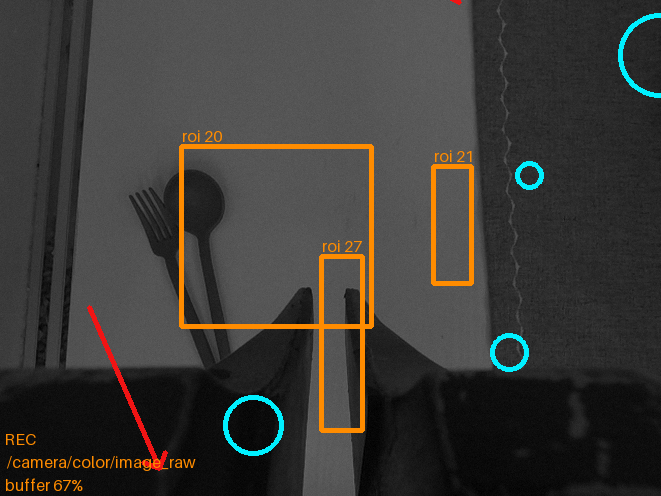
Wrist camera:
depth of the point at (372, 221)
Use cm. 29.3 centimetres
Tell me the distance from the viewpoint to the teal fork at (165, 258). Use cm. 28.8 centimetres
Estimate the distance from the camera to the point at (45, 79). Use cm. 34.9 centimetres
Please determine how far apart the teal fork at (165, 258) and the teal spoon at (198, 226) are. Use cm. 3.5 centimetres
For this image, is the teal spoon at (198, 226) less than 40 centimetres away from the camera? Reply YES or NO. YES
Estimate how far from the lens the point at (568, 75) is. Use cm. 29.8 centimetres
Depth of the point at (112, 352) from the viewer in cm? 28.9 centimetres
